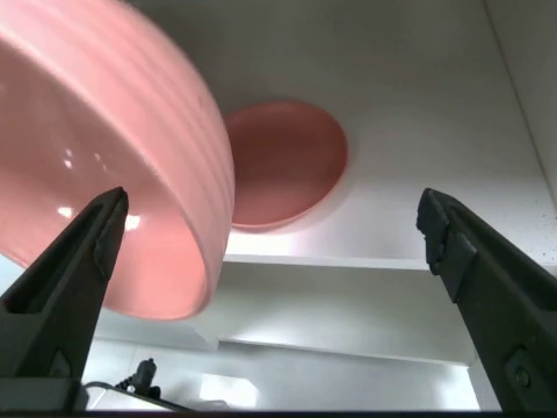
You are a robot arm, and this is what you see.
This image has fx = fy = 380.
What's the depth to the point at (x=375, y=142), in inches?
14.2 in
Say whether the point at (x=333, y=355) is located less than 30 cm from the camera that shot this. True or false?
false
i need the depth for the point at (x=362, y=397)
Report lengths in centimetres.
59.9 cm
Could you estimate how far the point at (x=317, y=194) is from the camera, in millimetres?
329 mm
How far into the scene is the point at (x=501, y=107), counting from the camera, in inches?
14.0 in
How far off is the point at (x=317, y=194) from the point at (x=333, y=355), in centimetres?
40.5 cm
